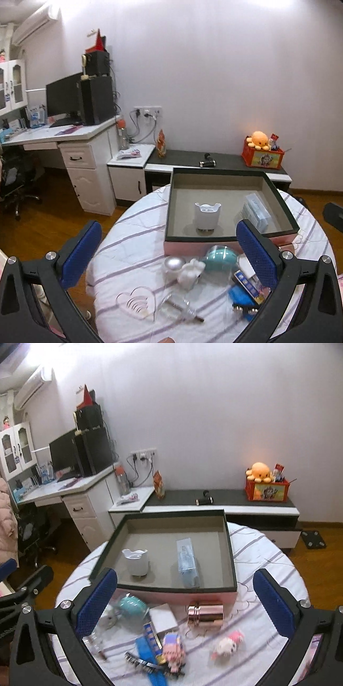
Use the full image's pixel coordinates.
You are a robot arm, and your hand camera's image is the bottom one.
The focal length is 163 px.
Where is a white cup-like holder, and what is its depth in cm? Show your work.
Pixel: (135, 561)
Opposite edges: (135, 550), (135, 576)
Size in pixels = 576 - 550 = 26 px
True size ≈ 5.4 cm
Depth = focal length · true size / size in pixels = 163 · 5.4 / 26 = 33.9 cm
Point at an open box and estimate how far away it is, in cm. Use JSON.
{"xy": [228, 551], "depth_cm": 30.9}
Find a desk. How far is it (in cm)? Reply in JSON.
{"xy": [55, 487], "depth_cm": 113.7}
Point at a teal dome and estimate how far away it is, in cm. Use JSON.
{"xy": [132, 608], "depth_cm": 23.0}
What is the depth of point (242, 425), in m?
1.008
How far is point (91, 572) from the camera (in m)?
0.282
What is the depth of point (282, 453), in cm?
105.8
